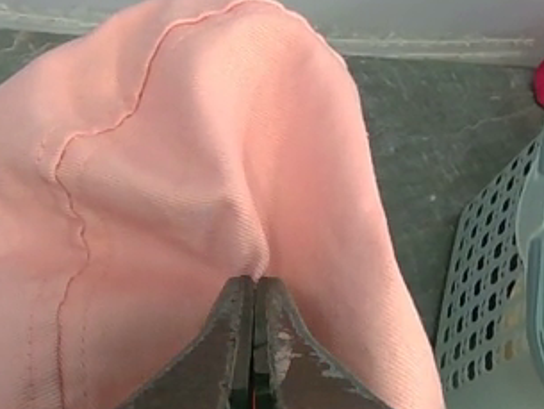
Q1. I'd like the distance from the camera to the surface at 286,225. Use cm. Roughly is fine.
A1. 17 cm

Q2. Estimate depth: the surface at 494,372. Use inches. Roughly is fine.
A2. 18 in

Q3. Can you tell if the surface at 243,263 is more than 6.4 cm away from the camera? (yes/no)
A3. yes

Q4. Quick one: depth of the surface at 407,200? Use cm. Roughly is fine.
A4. 63 cm

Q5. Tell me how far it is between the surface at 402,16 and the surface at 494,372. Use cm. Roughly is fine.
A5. 36 cm

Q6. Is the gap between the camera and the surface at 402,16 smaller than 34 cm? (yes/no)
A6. no

